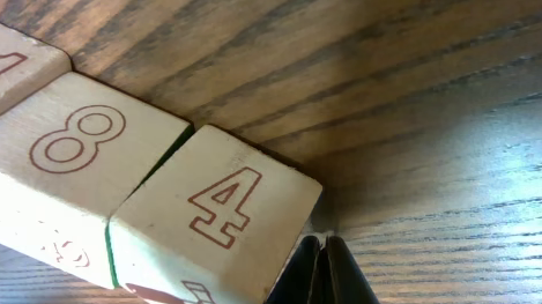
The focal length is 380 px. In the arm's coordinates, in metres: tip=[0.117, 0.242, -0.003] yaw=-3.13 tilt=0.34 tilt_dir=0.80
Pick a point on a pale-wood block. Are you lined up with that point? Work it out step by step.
Pale-wood block: at (7, 64)
Spot straight below the gripper: (325, 231)
Offset right in the picture ≈ -0.068 m
Offset up in the picture ≈ 0.046 m
Picture right, in the arm's axes = (cos(yaw), sin(yaw)) = (cos(-3.13), sin(-3.13)) = (-1.000, -0.012)
Picture up, in the arm's axes = (-sin(yaw), cos(yaw)) = (0.012, -1.000)
Move = offset right * picture right + offset up * picture up = -0.068 * (-1.000, -0.012) + 0.046 * (0.012, -1.000) = (0.069, -0.045) m
Target = tip + move = (0.117, 0.242) + (0.069, -0.045) = (0.186, 0.197) m
Distance to move = sqrt(0.069^2 + (-0.045)^2) = 0.082 m
Lined up (within 0.02 m)? 0.082 >= 0.02, so no
